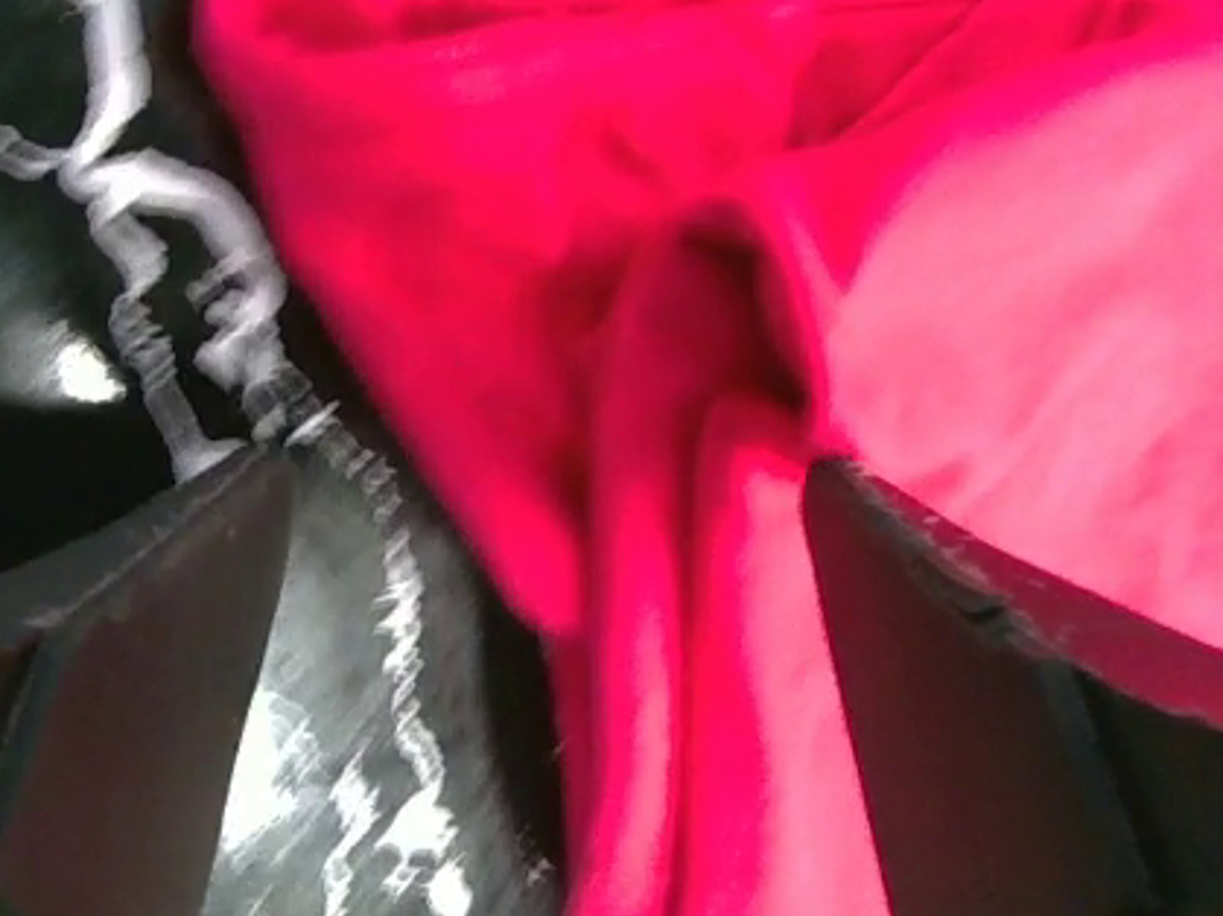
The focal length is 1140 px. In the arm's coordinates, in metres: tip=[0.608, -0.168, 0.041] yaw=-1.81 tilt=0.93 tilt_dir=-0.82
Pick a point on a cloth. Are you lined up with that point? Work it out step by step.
Cloth: at (836, 167)
Spot straight below the gripper: (521, 472)
Gap right in the image ≈ 0.035 m
Gap up in the image ≈ 0.041 m
Image right, in the arm's axes = (cos(yaw), sin(yaw)) = (cos(-1.81), sin(-1.81)) = (-0.237, -0.972)
Image up, in the arm's axes = (-sin(yaw), cos(yaw)) = (0.972, -0.237)
Move = gap right × image right + gap up × image up = 0.035 × (-0.237, -0.972) + 0.041 × (0.972, -0.237) = (0.032, -0.044) m
New position = tip + move = (0.608, -0.168) + (0.032, -0.044) = (0.640, -0.212) m
Length of the move = √(0.032² + (-0.044)²) = 0.054 m
Lined up (within 0.02 m)? 0.054 ≥ 0.02, so no
